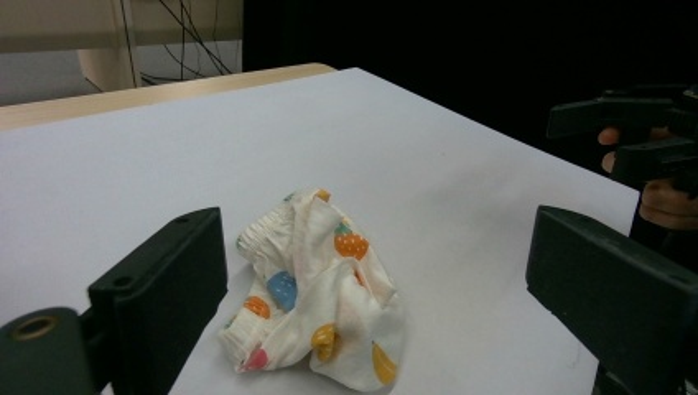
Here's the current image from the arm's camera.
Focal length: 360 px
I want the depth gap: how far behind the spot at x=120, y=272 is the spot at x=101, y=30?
1.379 metres
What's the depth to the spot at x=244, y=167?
0.366 metres
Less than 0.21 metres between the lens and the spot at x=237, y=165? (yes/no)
No
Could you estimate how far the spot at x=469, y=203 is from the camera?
0.389 metres
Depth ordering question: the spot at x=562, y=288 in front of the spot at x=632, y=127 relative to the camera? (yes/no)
Yes
